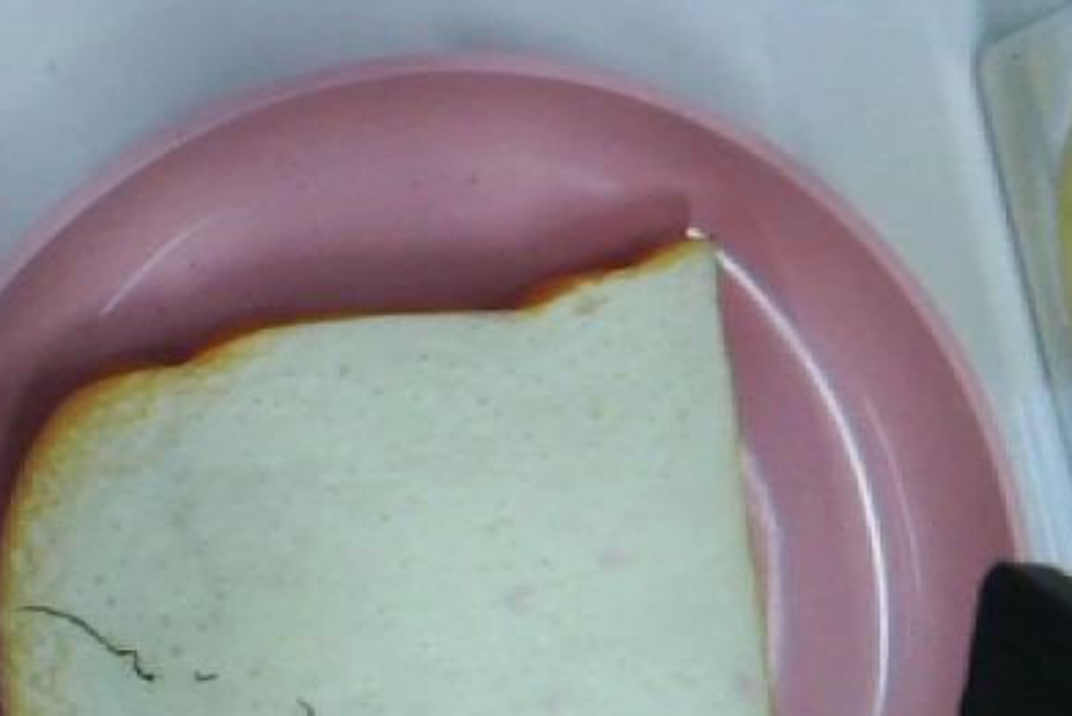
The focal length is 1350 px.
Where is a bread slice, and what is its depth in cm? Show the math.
Pixel: (382, 607)
Edges: (3, 692), (746, 538)
Size in the image = sqrt((746 - 3)**2 + (692 - 538)**2) = 759 px
Actual size ~ 13.0 cm
Distance from the camera = focal length * actual size / size in the image = 1350 * 13.0 / 759 = 23.1 cm
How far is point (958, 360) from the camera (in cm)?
24.6
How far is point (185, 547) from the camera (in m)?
0.223
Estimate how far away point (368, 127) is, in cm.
23.3
